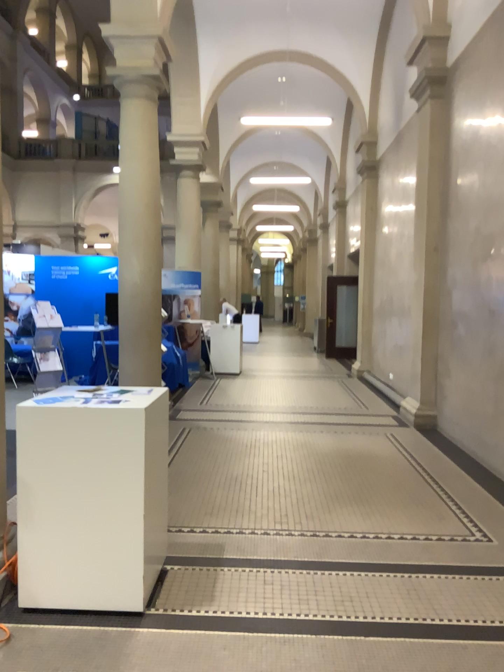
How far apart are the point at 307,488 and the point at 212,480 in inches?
30.2

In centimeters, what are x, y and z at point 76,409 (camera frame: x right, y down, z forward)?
(-81, 37, 257)

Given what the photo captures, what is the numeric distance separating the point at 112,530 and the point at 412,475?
294cm

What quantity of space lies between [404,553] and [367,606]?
0.67 m

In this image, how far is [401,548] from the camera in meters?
3.38

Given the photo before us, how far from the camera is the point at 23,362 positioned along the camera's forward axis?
122 inches

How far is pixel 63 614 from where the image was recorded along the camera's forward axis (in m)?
2.60

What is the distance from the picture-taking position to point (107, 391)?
2873 millimetres

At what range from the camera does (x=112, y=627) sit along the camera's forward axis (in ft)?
8.20

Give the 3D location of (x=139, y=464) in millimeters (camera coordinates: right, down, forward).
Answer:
(-520, 632, 2588)

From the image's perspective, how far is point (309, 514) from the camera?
12.7 feet

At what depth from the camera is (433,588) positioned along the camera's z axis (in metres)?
2.93

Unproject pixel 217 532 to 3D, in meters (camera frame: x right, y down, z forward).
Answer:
(-0.21, 1.31, 3.56)

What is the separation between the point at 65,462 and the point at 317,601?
1.41 meters

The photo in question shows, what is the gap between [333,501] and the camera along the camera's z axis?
4125 mm

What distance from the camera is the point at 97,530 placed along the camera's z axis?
2607 mm
